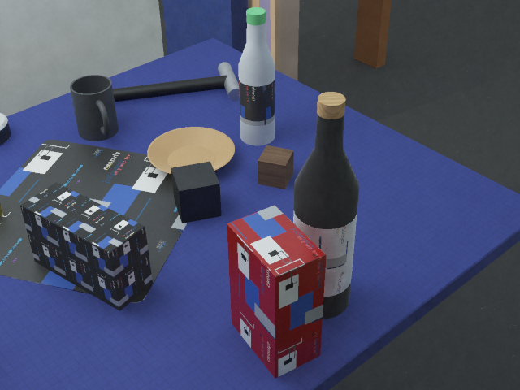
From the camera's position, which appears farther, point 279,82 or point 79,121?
point 279,82

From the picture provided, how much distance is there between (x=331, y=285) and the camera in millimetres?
912

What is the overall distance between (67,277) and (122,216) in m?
0.13

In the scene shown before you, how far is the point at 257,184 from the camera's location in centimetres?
117.9

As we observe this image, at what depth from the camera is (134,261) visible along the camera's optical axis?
94.6cm

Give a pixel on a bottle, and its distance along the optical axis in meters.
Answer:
[329,202], 0.834 meters

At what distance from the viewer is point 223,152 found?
4.039 feet

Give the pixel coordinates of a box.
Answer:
(276,289)

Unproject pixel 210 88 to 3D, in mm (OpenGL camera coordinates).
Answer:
(-95, 204, -1410)

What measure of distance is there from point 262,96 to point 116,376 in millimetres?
533

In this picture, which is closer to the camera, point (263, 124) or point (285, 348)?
point (285, 348)

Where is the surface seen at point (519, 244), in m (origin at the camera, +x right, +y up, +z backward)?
(0.781, -0.148, -2.223)

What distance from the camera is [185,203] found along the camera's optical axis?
3.547ft

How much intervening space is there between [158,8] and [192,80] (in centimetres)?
42.4

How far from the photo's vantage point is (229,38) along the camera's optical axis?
93.27 inches

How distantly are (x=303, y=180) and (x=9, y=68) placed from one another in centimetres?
94.9

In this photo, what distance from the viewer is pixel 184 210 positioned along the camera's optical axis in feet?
3.57

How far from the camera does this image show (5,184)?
118.5 centimetres
